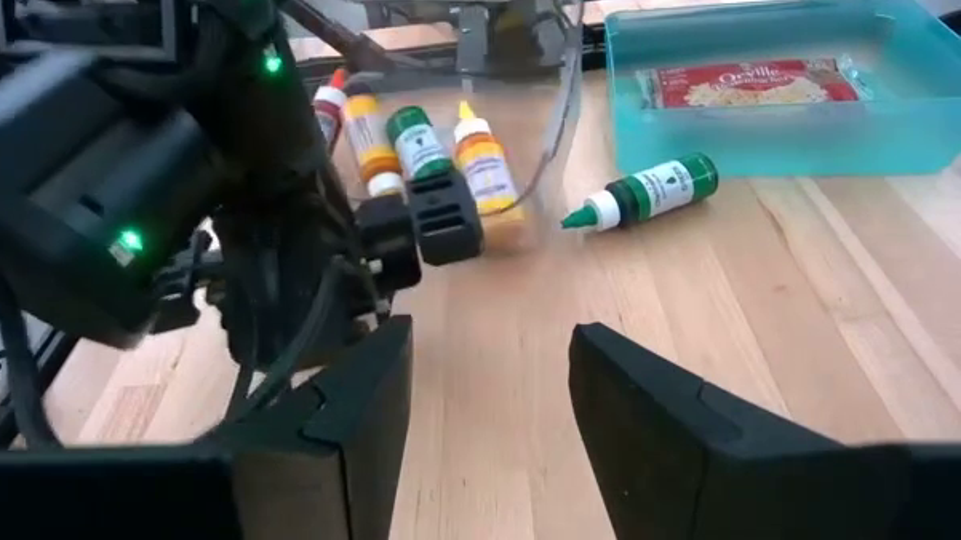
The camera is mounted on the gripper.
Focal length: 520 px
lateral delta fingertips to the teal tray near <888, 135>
Right: 301mm.
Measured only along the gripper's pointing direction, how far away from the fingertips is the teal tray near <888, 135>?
Approximately 275mm.
